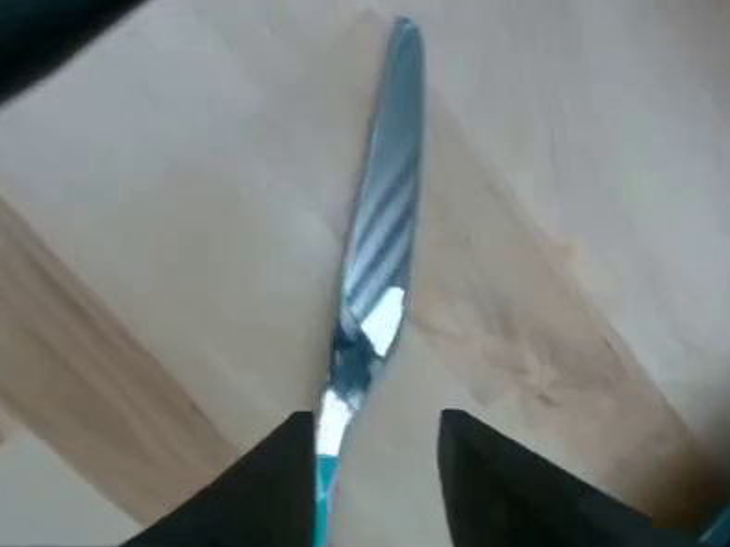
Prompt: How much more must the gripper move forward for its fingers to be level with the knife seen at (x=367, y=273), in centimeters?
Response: 5.4 centimeters

